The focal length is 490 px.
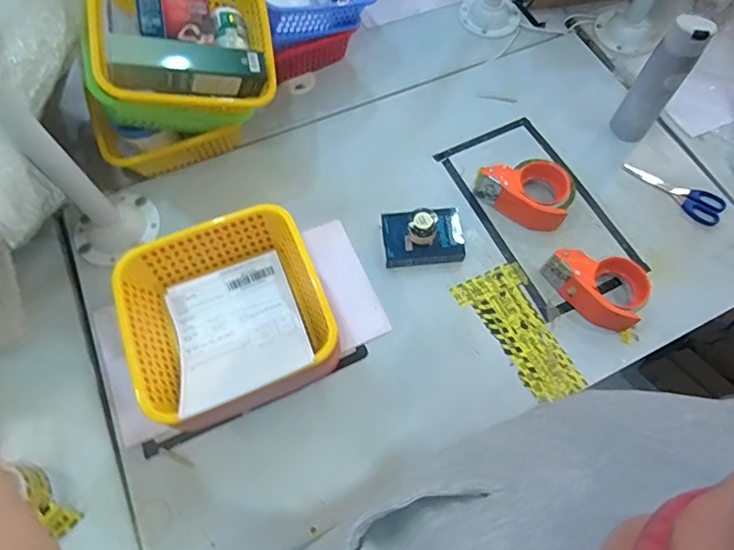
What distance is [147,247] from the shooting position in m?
0.627

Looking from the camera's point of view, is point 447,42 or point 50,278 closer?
point 50,278

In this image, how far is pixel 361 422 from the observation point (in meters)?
0.656

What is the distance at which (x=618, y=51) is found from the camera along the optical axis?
96.1 cm

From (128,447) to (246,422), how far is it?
154 millimetres

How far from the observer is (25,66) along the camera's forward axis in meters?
0.605

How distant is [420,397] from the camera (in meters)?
0.677

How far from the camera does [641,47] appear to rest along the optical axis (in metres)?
0.942

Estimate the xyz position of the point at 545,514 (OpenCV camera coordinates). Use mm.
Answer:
(89, 119, 245)

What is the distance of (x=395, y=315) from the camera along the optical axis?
0.728 m

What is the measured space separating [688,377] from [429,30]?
41.80 inches

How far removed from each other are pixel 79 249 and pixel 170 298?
23.2 centimetres

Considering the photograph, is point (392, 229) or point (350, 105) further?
point (350, 105)

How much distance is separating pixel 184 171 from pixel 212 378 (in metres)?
0.415

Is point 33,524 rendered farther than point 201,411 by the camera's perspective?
No

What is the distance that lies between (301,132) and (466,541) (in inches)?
29.65

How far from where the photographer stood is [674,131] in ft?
2.871

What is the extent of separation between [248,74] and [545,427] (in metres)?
0.584

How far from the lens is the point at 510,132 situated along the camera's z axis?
0.861m

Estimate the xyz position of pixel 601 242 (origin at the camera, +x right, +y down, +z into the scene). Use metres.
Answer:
(0.377, -0.052, 0.768)

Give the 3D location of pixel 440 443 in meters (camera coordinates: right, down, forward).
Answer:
(0.098, 0.222, 0.656)

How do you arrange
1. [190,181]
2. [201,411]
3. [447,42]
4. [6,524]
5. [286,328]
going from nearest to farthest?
1. [6,524]
2. [201,411]
3. [286,328]
4. [190,181]
5. [447,42]

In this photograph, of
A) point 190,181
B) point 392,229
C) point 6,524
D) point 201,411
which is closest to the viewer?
point 6,524
